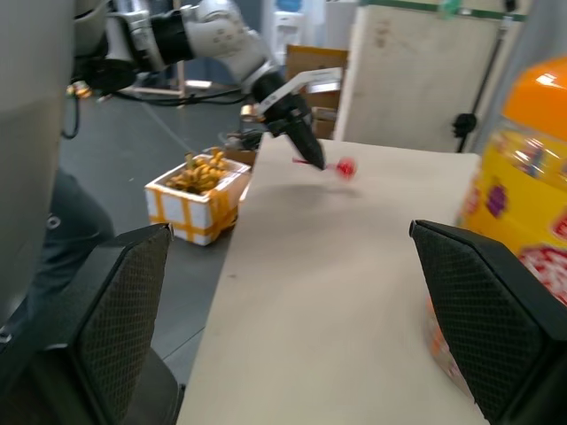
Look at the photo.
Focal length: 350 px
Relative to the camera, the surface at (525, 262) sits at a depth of 18.0 centimetres.
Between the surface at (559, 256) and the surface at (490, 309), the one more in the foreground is the surface at (490, 309).
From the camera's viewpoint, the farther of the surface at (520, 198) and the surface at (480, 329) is the surface at (520, 198).
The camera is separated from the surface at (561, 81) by 16.7 centimetres.
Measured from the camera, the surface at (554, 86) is 16.7 centimetres away.
